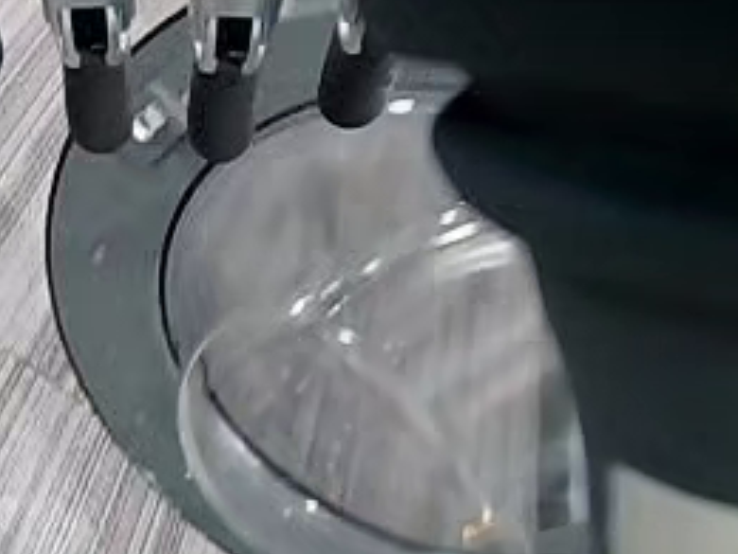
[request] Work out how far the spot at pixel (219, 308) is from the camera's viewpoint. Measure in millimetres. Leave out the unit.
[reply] 429
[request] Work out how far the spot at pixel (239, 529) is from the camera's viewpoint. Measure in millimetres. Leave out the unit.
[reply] 490
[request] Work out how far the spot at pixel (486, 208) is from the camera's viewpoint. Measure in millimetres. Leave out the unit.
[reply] 75
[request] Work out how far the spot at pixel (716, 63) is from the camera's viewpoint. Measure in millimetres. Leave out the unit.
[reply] 54
